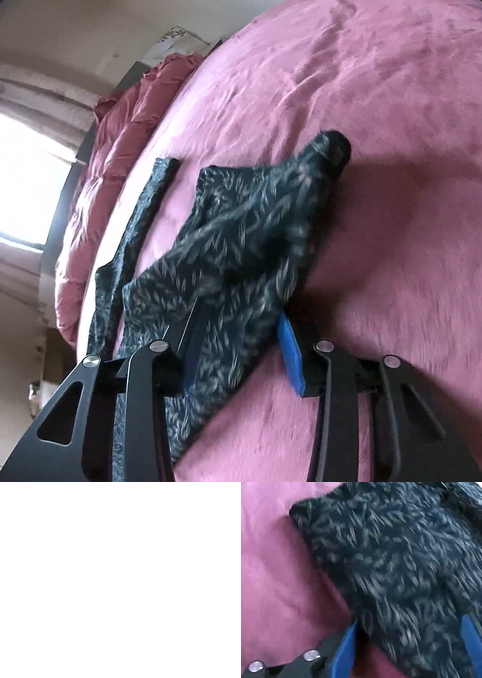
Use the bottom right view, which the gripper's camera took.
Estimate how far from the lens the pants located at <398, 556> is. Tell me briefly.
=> Looking through the camera, the pants located at <398, 556> is about 12.8cm away.
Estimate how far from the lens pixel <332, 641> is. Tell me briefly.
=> Looking through the camera, pixel <332, 641> is about 8.9cm away.
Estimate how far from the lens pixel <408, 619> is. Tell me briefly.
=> Looking through the camera, pixel <408, 619> is about 11.2cm away.
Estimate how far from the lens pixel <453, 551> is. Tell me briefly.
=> Looking through the camera, pixel <453, 551> is about 15.0cm away.
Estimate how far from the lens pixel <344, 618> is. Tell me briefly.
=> Looking through the camera, pixel <344, 618> is about 11.3cm away.
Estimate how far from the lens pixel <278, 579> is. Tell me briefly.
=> Looking through the camera, pixel <278, 579> is about 10.8cm away.
